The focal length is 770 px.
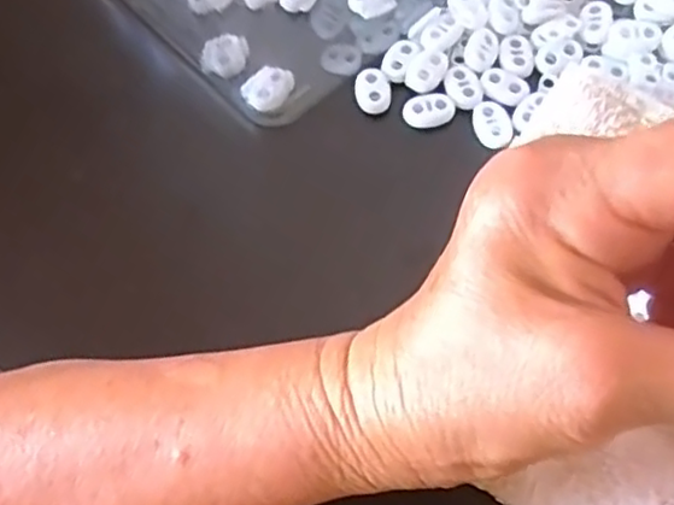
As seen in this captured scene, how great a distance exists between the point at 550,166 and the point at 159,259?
0.43 meters

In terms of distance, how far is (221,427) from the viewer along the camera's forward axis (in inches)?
8.50

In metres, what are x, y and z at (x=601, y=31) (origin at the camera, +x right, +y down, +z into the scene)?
(0.118, -0.099, 0.344)

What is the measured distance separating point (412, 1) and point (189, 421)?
0.748ft

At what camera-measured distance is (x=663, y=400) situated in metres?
0.17

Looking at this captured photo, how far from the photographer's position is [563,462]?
255mm

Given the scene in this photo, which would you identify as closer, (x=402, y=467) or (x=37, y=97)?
(x=402, y=467)

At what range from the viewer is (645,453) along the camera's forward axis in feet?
0.84

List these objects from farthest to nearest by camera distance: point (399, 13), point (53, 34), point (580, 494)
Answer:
point (53, 34), point (399, 13), point (580, 494)

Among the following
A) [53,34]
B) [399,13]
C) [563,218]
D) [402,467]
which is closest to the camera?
[563,218]

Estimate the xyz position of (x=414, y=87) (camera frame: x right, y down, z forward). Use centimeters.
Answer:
(3.4, -7.4, 34.3)

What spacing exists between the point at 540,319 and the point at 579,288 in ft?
0.04

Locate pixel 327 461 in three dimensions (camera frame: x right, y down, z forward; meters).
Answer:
(-0.003, 0.057, 0.209)

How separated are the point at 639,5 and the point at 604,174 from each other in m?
0.21

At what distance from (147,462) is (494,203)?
123mm

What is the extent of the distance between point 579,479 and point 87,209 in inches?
15.07

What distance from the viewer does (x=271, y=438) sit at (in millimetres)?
211

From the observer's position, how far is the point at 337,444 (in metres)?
0.21

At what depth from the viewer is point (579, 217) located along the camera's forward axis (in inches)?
6.54

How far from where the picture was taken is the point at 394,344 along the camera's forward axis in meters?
0.20

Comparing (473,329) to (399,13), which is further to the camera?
(399,13)

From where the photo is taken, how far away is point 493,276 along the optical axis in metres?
0.17

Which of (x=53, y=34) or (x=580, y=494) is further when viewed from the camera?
(x=53, y=34)
